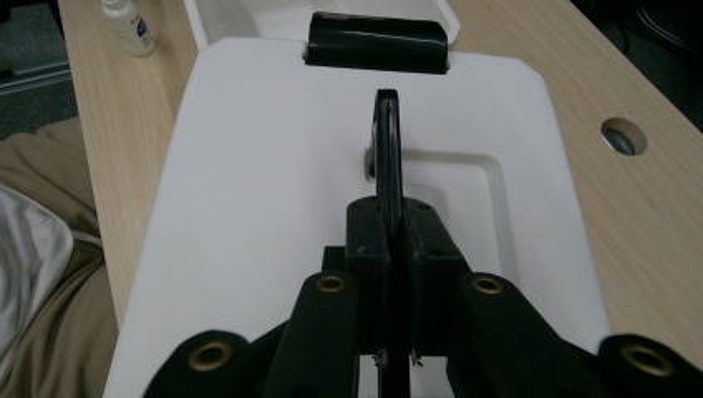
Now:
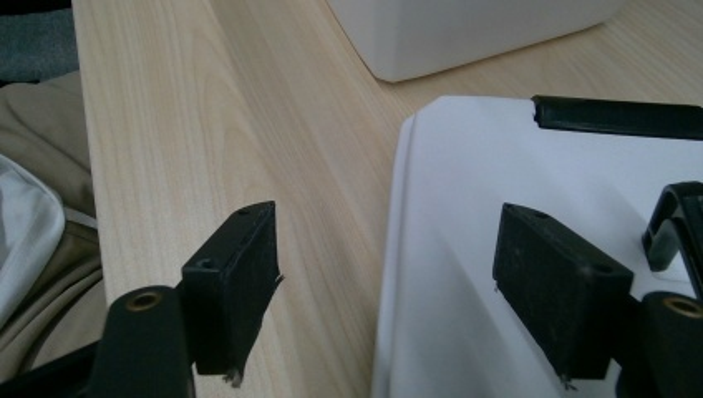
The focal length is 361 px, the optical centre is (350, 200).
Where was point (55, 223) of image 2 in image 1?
[67, 241]
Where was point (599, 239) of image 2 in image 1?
hidden
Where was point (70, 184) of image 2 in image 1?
[69, 214]
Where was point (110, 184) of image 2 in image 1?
[110, 233]
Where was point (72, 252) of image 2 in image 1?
[78, 260]
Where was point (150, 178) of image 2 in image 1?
[133, 229]
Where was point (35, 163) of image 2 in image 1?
[44, 197]
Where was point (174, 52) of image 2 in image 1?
[141, 141]
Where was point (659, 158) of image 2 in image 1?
hidden
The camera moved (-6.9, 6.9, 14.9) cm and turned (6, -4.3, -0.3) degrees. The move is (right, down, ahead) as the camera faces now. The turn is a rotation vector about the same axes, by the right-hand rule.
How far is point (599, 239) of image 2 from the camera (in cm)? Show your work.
Same point in image 1: hidden, so can't triangulate
Depth ≈ 10.9 cm
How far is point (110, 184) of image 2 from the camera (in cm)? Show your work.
Same point in image 1: (110, 233)
Lens distortion: small
Without the rotation = (110, 233) rotated by (-6, 4.3, 0.3) degrees = (144, 268)
Parallax in y = 268 - 184 = 84 px
Pixels from centre = 268 - 200 = 68 px
Depth = (focal length × move down - pixels from centre × move ahead) / parallax = (361 × 6.9 - 68 × 14.9) / 84 = (2490.9 - 1013.2) / 84 = 1477.7 / 84 = 17.6 cm
